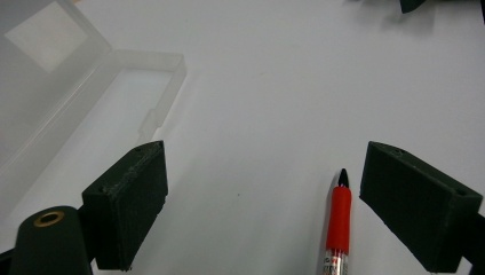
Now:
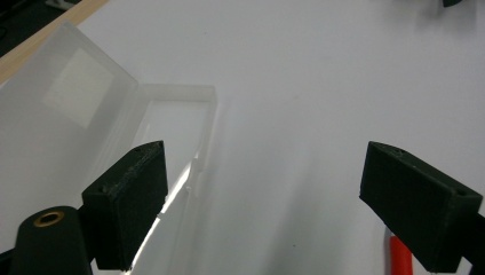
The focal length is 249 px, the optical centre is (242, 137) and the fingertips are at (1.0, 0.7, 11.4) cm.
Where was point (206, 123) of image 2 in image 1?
[170, 85]
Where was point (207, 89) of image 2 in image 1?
[176, 58]
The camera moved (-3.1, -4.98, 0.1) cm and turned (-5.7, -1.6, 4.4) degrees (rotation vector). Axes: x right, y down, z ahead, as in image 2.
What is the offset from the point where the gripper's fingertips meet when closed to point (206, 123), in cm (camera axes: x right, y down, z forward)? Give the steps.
Same point in image 1: (170, 85)
Lens distortion: small
With the camera's turn undone = (170, 85) rotated by (5.7, 1.6, -4.4) degrees = (171, 65)
Disparity in y = 65 − 123 = -58 px
Pixels from centre = 65 − 137 = -72 px
Depth = (focal length × move down − pixels from centre × move ahead) / disparity = (249 × (-4.98) − (-72) × 0.1) / (-58) = (-1240.02 − (-7.2)) / (-58) = -1232.82 / (-58) = 21.3 cm
Right of the camera = (x − centre x) × depth / focal length = (206 − 242) × 21.3 / 249 = -3.1 cm
Down from the camera = (y − centre y) × depth / focal length = (123 − 137) × 21.3 / 249 = -1.2 cm
Offset = (right, down, depth) − fingertips = (-3.1, -1.2, 21.3) − (1.0, 0.7, 11.4) = (-4.1, -1.9, 9.9) cm
Is that point where the fingertips would close? no
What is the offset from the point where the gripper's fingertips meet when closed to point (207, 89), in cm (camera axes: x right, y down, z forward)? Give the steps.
Same point in image 1: (176, 58)
Lens distortion: small
With the camera's turn undone = (176, 58) rotated by (5.7, 1.6, -4.4) degrees = (174, 36)
Disparity in y = 36 − 89 = -53 px
Pixels from centre = 36 − 137 = -101 px
Depth = (focal length × move down − pixels from centre × move ahead) / disparity = (249 × (-4.98) − (-101) × 0.1) / (-53) = (-1240.02 − (-10.1)) / (-53) = -1229.92 / (-53) = 23.2 cm
Right of the camera = (x − centre x) × depth / focal length = (207 − 242) × 23.2 / 249 = -3.3 cm
Down from the camera = (y − centre y) × depth / focal length = (89 − 137) × 23.2 / 249 = -4.5 cm
Offset = (right, down, depth) − fingertips = (-3.3, -4.5, 23.2) − (1.0, 0.7, 11.4) = (-4.3, -5.2, 11.8) cm
Is that point where the fingertips would close? no
